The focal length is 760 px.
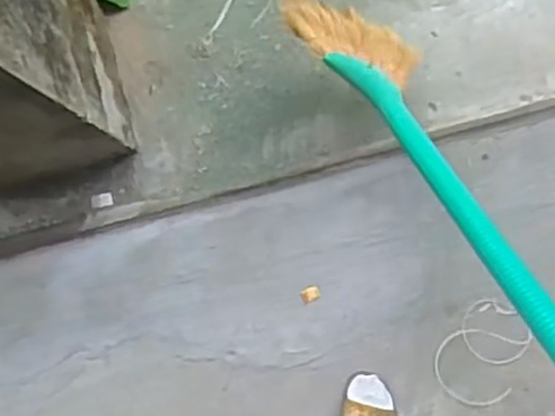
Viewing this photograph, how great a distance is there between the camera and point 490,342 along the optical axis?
1184 millimetres

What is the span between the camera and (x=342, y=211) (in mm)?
1197

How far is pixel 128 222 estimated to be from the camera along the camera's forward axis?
119.4 centimetres

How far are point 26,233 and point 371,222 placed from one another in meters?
0.544

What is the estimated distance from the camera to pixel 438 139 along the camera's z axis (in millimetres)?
1188

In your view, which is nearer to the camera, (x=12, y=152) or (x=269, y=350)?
(x=12, y=152)

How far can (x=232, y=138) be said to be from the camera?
3.990 feet

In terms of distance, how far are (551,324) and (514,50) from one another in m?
0.695

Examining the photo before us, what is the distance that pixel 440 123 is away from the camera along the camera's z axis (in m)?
1.191

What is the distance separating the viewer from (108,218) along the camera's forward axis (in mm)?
1203

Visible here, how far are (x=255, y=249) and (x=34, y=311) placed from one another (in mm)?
361

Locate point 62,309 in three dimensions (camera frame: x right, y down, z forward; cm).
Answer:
(-33.5, 15.8, 120.7)

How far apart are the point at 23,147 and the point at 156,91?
265 mm

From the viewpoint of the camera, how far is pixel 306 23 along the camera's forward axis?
102.5 centimetres

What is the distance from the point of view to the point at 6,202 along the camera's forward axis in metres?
1.233

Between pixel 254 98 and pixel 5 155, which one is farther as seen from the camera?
pixel 254 98

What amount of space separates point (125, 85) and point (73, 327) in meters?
0.389

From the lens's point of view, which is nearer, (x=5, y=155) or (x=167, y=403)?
(x=5, y=155)

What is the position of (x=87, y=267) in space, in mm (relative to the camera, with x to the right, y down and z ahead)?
(-295, 93, 1200)

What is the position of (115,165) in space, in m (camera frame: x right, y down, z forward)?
(-0.260, -0.069, 1.237)

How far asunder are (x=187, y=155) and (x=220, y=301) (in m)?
0.236
